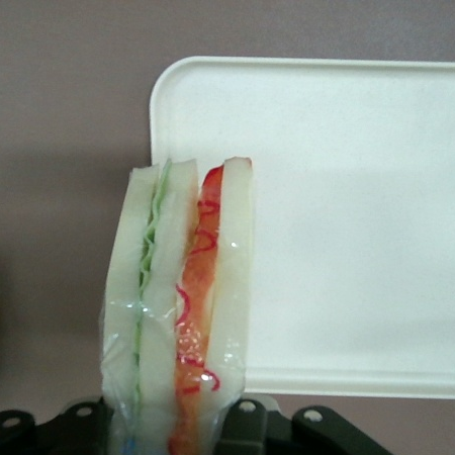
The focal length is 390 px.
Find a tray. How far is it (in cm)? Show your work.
Location: (400, 262)
Endpoints: (345, 395), (353, 60)
Span in pixels = sqrt((353 - 345)^2 + (395 - 60)^2) = 335 px
True span ≈ 27.5 cm
Depth = focal length * true span / span in pixels = 390 * 27.5 / 335 = 32.0 cm
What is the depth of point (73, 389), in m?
0.368
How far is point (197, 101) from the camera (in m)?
0.277
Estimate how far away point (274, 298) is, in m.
0.327
